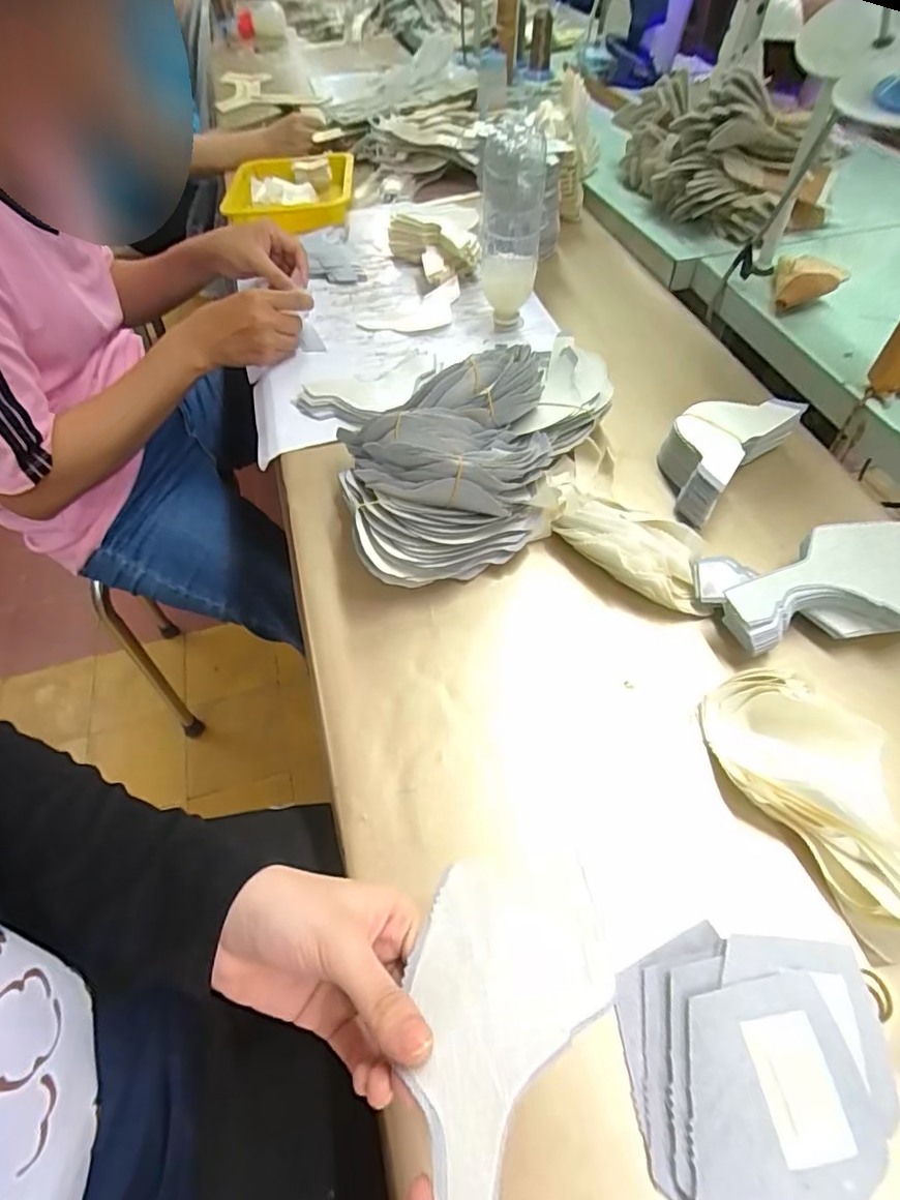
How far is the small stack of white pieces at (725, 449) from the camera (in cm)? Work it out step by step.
Endpoints: (797, 403), (684, 523)
Real size: about 15.5 cm
Apparent size = sqrt((797 - 684)^2 + (523 - 403)^2) = 165 px
Focal length: about 580 px
Distance = focal length * real size / apparent size = 580 * 15.5 / 165 = 54.5 cm
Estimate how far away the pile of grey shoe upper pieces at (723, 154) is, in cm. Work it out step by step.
Endpoints: (615, 117), (808, 117)
Real size: about 24.7 cm
Apparent size = 808 - 615 = 193 px
Distance = focal length * real size / apparent size = 580 * 24.7 / 193 = 74.2 cm
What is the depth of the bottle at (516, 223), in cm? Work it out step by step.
Endpoints: (513, 118), (508, 329)
Real size: about 22.5 cm
Apparent size = sqrt((513 - 508)^2 + (329 - 118)^2) = 211 px
Distance = focal length * real size / apparent size = 580 * 22.5 / 211 = 61.8 cm
